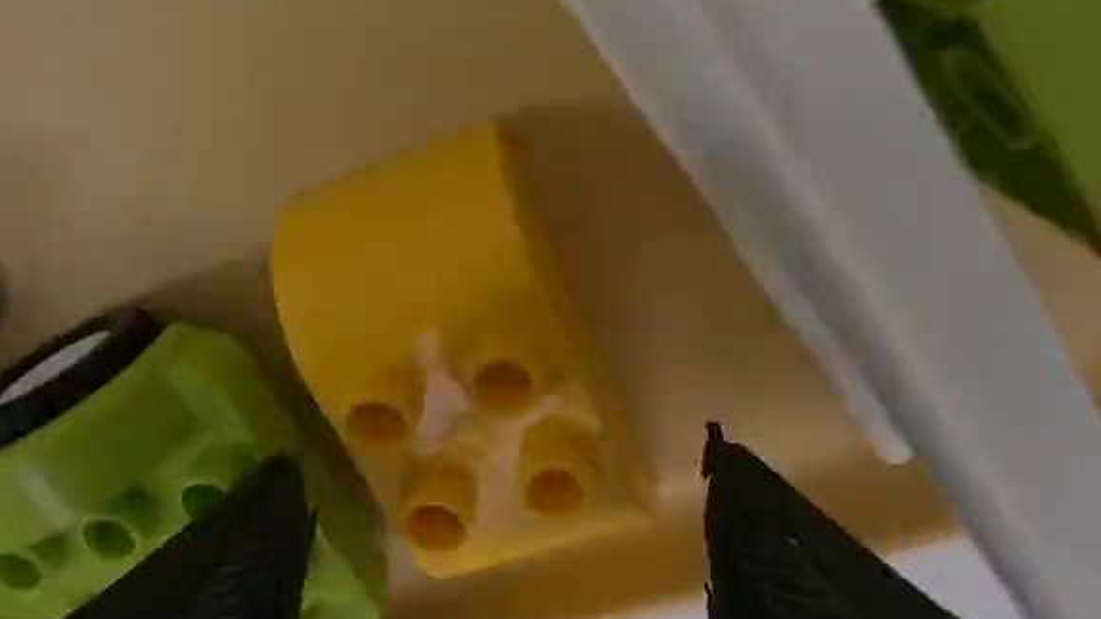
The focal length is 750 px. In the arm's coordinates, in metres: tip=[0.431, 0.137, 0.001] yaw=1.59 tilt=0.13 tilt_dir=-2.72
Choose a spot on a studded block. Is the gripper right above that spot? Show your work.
Studded block: at (450, 347)
Spot straight below the gripper: (508, 482)
Gap right in the image ≈ -0.007 m
Gap up in the image ≈ 0.019 m
Image right, in the arm's axes = (cos(yaw), sin(yaw)) = (cos(1.59), sin(1.59)) = (-0.019, 1.000)
Image up, in the arm's axes = (-sin(yaw), cos(yaw)) = (-1.000, -0.019)
Move = gap right × image right + gap up × image up = -0.007 × (-0.019, 1.000) + 0.019 × (-1.000, -0.019) = (-0.019, -0.007) m
Target = tip + move = (0.431, 0.137) + (-0.019, -0.007) = (0.412, 0.130) m
Distance to move = √((-0.019)² + (-0.007)²) = 0.02025 m
Lined up (within 0.02 m)? 0.02025 ≥ 0.02, so no
